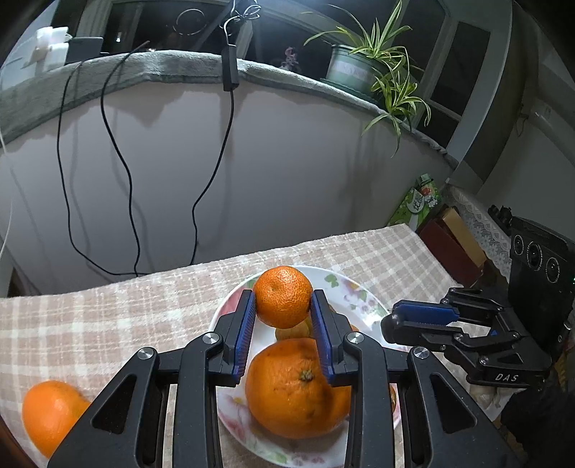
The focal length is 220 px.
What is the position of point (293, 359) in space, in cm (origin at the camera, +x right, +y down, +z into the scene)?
(0.6, 7.1, 11.6)

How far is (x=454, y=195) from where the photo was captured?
36.11 inches

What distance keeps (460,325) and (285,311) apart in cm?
34.2

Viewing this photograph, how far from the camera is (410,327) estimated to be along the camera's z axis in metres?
0.124

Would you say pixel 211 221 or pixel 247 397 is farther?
pixel 211 221

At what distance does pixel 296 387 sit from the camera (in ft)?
0.332

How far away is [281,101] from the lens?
0.991 ft

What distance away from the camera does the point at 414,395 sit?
1.97 inches

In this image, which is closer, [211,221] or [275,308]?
[275,308]

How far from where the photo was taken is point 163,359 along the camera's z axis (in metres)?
0.067

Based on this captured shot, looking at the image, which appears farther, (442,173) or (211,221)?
(442,173)

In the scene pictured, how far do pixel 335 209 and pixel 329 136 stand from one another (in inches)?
9.37

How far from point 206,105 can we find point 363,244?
0.312 meters

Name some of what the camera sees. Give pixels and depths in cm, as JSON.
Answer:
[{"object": "mandarin", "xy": [283, 296], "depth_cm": 11.6}]

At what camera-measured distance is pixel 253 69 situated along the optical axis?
236 mm

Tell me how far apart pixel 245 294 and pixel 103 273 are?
42.0cm

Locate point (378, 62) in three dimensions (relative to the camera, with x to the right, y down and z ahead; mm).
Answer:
(204, -379, 327)

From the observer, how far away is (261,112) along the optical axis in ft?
0.993
